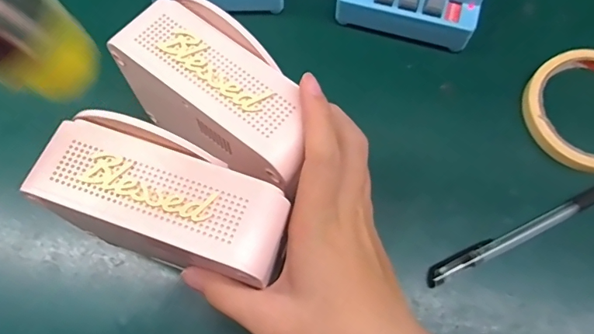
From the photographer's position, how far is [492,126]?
1.097ft

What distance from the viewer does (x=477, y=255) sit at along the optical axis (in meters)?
0.290

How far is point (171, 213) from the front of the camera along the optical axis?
207 mm

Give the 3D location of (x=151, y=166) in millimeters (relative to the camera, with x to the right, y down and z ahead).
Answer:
(-69, 0, 216)

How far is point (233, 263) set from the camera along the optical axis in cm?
20.2

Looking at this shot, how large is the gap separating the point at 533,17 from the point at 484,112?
0.095m

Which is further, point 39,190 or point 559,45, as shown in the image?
point 559,45

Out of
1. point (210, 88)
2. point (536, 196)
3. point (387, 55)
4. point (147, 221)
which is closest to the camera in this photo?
point (147, 221)

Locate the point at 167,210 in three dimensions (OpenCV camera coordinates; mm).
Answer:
(-59, 20, 207)

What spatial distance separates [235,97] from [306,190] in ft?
0.192

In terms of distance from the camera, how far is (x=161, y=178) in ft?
0.702

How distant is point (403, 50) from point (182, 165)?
0.705 feet

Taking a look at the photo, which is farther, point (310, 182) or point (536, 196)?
point (536, 196)

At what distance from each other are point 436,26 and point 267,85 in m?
0.166

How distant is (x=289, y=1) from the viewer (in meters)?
0.375

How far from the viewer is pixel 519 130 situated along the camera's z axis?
1.097 feet

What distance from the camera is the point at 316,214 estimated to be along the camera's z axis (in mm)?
219

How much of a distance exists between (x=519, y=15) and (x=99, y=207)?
1.110 feet

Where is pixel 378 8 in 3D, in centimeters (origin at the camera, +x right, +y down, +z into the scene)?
(5.9, -11.5, 33.9)

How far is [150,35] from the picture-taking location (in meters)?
0.243

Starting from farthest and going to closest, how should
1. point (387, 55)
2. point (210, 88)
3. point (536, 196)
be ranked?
point (387, 55), point (536, 196), point (210, 88)

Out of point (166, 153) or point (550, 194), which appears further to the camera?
point (550, 194)

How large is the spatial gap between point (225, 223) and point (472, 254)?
0.560ft
